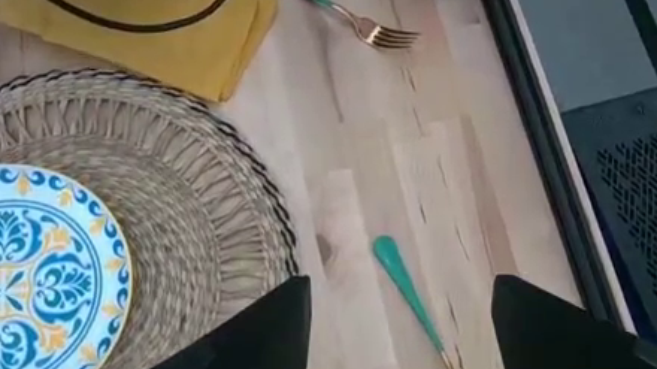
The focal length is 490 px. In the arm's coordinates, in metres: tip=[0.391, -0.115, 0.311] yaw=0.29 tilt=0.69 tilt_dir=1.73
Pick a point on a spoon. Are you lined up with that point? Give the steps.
Spoon: pixel (435, 341)
Going straight down, the gripper lands at: (324, 349)
Offset right in the picture ≈ 0.096 m
Offset up in the picture ≈ 0.007 m
Picture right, in the arm's axes = (cos(yaw), sin(yaw)) = (cos(0.29), sin(0.29)) = (0.958, 0.286)
Picture up, in the arm's axes = (-sin(yaw), cos(yaw)) = (-0.286, 0.958)
Move = offset right × picture right + offset up × picture up = 0.096 × (0.958, 0.286) + 0.007 × (-0.286, 0.958) = (0.090, 0.034) m
Target = tip + move = (0.391, -0.115) + (0.090, 0.034) = (0.481, -0.081) m
Length of the move = √(0.090² + 0.034²) = 0.096 m
Lined up (within 0.02 m)? 0.096 ≥ 0.02, so no
